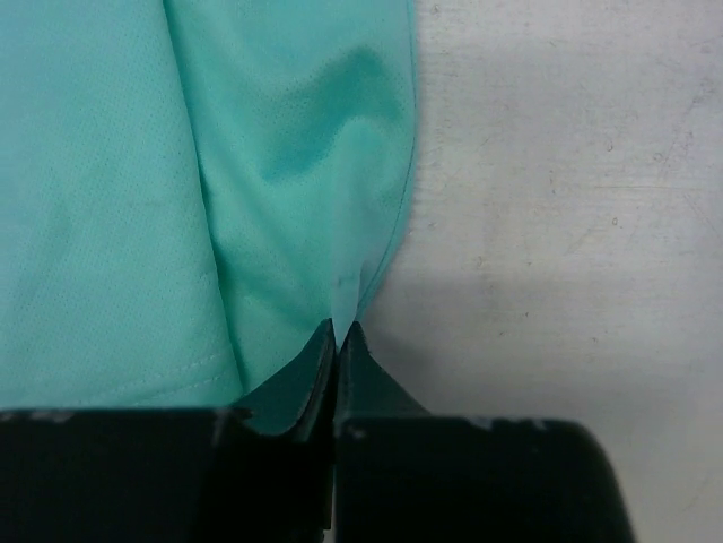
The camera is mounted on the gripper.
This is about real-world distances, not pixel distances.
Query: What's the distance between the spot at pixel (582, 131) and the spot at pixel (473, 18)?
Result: ~5.5 centimeters
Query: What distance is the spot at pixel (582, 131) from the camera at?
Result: ~15.6 centimeters
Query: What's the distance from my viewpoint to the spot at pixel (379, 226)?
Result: ~15.5 centimeters
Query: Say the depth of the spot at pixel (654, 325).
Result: ~15.9 centimeters
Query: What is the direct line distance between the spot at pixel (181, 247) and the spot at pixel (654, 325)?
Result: ~17.1 centimeters
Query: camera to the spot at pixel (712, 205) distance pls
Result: ~15.7 centimeters
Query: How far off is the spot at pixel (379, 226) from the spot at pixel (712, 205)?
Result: ~11.9 centimeters
